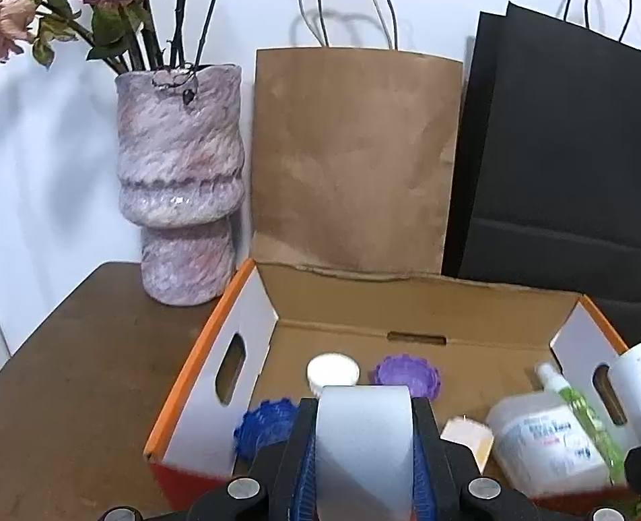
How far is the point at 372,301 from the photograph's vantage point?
37.5 cm

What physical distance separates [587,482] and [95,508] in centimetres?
31.3

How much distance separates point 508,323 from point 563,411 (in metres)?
0.136

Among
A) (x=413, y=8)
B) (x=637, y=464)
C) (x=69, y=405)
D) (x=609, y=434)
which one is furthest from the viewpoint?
(x=413, y=8)

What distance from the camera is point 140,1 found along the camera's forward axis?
25.6cm

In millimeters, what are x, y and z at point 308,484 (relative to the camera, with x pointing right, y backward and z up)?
(-4, -81, -48)

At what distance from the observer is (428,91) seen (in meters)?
0.353

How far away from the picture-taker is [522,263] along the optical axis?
0.355 m

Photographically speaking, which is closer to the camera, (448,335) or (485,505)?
(485,505)

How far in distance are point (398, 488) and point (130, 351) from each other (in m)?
0.321

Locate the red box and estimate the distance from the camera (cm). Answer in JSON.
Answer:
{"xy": [224, 359], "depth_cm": 28.1}

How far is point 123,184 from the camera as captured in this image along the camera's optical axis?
0.362 meters

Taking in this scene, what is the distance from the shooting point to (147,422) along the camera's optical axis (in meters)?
0.275

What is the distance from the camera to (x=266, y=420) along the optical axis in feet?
0.846

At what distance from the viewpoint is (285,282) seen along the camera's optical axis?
37.5 cm

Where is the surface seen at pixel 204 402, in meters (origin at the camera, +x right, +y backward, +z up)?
(-0.071, -0.233, -0.083)

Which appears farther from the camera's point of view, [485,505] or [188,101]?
[188,101]

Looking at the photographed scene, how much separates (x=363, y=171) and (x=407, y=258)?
0.310ft
